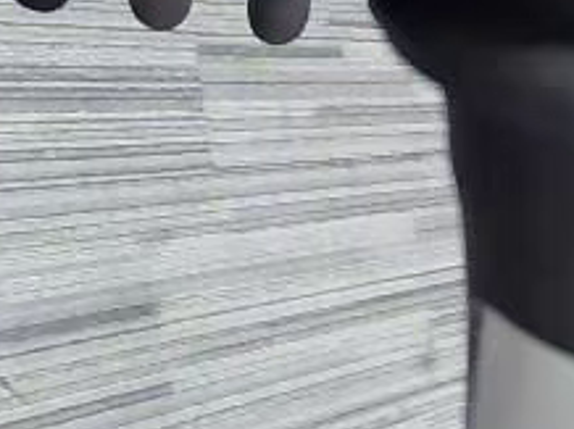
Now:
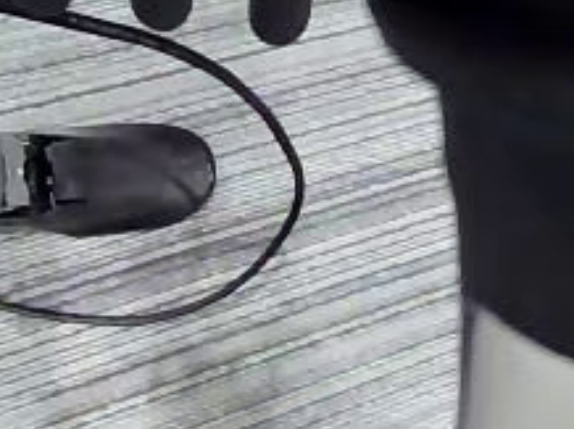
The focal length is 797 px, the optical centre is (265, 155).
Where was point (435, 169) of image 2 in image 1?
[111, 82]
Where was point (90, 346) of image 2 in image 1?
out of view
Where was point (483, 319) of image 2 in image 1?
on the gripper
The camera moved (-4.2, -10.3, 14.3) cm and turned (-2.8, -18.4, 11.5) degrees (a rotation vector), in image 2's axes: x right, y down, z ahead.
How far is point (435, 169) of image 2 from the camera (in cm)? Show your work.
Same point in image 1: (111, 82)
Lens distortion: small
Without the rotation = (111, 82) rotated by (2.8, 18.4, -11.5) degrees = (352, 50)
Disparity in y = 50 - 169 = -119 px
Pixels from centre = 50 - 155 = -105 px
Depth = (focal length · move down - pixels from centre · move ahead) / disparity = (797 · (-10.3) - (-105) · 14.3) / (-119) = (-8209.1 - (-1501.5)) / (-119) = -6707.6 / (-119) = 56.4 cm
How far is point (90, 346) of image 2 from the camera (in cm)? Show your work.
Same point in image 1: out of view, so can't triangulate
Depth by eye ≈ 48.8 cm
